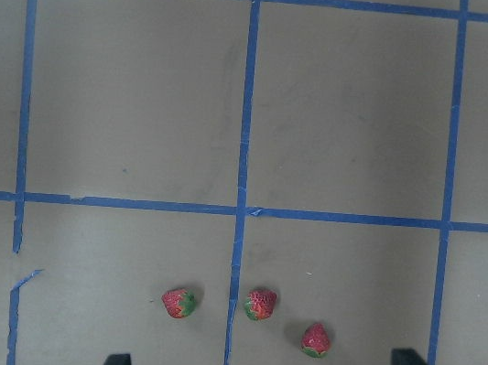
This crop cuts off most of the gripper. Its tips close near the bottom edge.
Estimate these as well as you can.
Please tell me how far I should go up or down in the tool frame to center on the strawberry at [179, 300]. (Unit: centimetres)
7.0 cm down
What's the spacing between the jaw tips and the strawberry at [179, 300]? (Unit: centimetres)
30.0 cm
